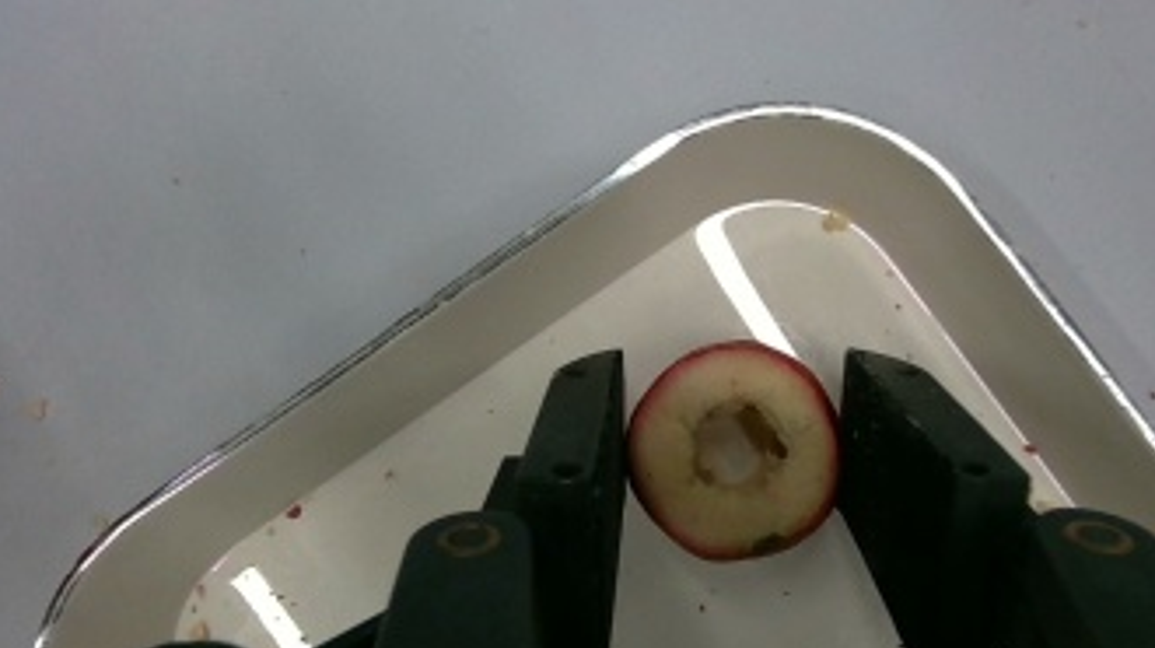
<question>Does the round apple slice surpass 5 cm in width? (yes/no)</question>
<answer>No.</answer>
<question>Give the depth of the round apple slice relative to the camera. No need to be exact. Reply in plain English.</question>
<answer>Estimated at 9 cm.</answer>
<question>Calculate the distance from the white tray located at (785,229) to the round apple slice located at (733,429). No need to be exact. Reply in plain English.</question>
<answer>Just about 5 cm.</answer>
